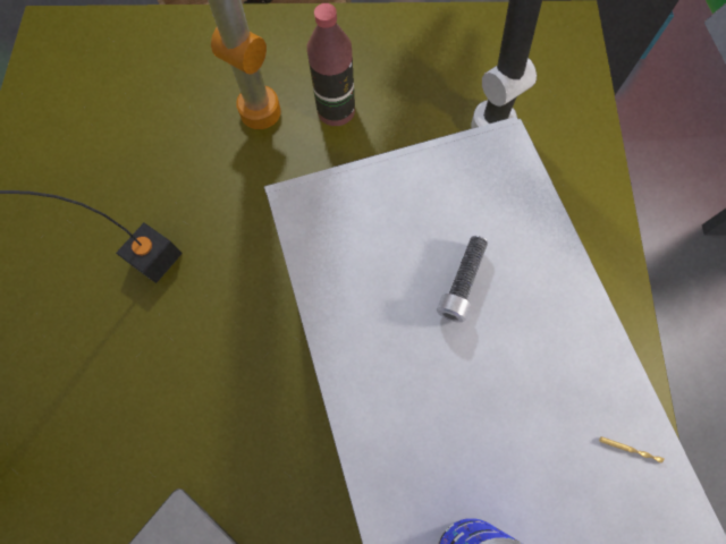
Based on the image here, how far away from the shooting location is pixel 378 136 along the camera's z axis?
869 millimetres

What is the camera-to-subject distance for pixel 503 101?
2.465 ft

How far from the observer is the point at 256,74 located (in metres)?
0.78

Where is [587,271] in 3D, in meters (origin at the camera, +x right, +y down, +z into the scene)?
(0.237, -0.001, 0.539)

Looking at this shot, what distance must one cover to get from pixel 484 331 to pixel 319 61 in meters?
0.47

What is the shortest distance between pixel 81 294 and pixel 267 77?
1.580 feet

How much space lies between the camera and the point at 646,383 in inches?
19.66

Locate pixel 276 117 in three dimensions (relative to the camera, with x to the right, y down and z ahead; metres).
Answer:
(-0.148, -0.264, 0.870)

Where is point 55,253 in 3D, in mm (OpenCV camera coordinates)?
(-488, -30, 809)

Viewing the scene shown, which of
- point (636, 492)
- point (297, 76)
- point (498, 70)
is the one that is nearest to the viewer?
point (636, 492)

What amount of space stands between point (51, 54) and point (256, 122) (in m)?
0.43

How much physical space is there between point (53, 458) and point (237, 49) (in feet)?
2.05

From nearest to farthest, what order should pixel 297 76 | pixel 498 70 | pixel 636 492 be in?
1. pixel 636 492
2. pixel 498 70
3. pixel 297 76

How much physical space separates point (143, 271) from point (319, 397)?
0.31 meters

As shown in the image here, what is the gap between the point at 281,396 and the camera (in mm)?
727

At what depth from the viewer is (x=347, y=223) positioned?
0.56 meters

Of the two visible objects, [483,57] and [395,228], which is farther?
[483,57]

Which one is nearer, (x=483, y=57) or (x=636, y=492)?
(x=636, y=492)

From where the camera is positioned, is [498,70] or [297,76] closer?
[498,70]

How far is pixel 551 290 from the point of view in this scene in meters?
0.53

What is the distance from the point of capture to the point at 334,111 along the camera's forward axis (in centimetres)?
84.1

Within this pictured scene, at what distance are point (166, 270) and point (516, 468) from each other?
577 millimetres

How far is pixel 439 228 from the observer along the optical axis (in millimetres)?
559
